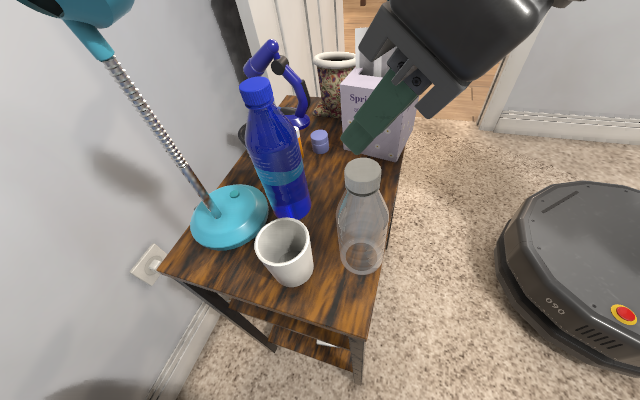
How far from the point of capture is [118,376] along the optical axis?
25.39 inches

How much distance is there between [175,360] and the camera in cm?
80.9

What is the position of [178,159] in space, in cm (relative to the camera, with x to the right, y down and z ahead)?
(-17.1, -4.9, 31.6)

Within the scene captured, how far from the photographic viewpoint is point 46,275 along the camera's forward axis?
1.550 feet

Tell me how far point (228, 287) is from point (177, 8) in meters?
0.668

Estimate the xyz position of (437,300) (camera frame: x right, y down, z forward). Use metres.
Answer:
(0.422, 0.361, 0.938)

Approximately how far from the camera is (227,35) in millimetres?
793

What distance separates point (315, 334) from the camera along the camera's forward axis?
50.8cm

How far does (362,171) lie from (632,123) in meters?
1.776

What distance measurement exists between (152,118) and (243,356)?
34.78 inches

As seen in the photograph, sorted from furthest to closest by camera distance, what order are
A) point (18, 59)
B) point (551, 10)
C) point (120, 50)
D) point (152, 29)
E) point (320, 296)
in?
point (551, 10), point (152, 29), point (120, 50), point (18, 59), point (320, 296)

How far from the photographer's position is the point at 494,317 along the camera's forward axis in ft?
2.898

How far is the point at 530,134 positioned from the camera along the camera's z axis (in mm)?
1415

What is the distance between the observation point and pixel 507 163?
131.5 centimetres

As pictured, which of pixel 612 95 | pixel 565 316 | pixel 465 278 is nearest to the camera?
pixel 565 316

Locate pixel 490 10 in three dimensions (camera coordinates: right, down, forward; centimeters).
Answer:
(5.4, -6.0, 8.2)

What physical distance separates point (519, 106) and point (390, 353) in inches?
53.26

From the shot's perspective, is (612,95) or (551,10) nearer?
(551,10)

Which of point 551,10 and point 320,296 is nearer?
point 320,296

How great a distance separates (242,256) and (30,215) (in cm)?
37.4

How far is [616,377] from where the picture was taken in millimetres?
750

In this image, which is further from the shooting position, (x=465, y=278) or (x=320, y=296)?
(x=465, y=278)

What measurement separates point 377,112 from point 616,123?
178.9cm
